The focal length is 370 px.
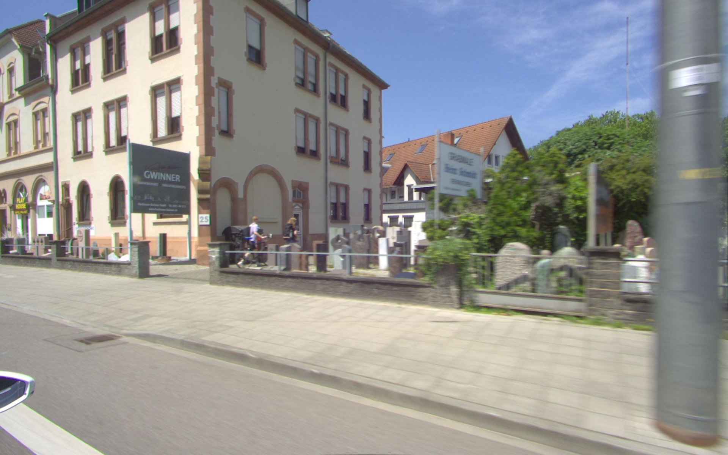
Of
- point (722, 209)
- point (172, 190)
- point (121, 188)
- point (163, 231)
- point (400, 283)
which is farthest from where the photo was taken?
point (121, 188)

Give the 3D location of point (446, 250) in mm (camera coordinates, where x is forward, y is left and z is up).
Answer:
(6026, -1328, -242)

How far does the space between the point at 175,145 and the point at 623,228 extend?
1737 centimetres

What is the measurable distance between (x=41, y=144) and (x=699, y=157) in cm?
2900

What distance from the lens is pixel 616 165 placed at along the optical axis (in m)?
12.9

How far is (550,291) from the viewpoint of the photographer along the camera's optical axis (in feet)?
18.3

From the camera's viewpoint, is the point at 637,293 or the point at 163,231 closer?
the point at 637,293

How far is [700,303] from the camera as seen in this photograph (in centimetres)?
245

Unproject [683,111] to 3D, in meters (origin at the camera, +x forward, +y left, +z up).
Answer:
(2.47, -2.12, 0.78)

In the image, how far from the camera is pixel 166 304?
24.0 ft

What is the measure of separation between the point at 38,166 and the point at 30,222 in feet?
14.9

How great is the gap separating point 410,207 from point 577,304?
26.1m

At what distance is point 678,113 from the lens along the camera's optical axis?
250cm

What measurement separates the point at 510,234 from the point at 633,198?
7822 millimetres

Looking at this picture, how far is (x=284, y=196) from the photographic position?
1824 centimetres

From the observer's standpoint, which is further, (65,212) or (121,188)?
(65,212)

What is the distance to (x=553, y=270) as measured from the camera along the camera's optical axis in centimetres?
563

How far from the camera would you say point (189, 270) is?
12761 millimetres

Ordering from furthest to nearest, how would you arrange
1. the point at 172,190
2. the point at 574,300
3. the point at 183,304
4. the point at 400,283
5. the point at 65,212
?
the point at 65,212 > the point at 172,190 > the point at 183,304 > the point at 400,283 > the point at 574,300

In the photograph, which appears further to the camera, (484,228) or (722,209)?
(484,228)

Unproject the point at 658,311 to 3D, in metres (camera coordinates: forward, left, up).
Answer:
(4.78, -3.77, -0.95)

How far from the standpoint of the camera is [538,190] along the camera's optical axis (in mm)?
8321

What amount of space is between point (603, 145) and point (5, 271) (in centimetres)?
2222
